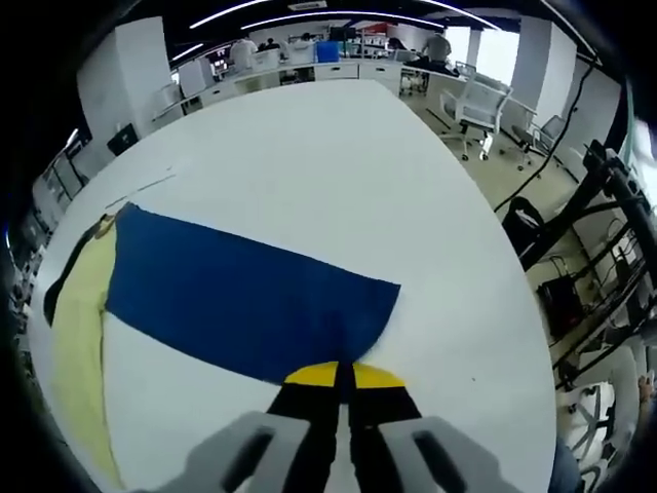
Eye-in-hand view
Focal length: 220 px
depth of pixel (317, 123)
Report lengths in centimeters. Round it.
32 cm
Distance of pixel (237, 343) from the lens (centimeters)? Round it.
13 cm
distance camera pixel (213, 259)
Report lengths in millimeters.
172 mm
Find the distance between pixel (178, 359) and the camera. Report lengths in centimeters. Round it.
12 cm
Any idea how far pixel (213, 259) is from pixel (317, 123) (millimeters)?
297 mm
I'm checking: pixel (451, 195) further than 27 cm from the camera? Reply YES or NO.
NO
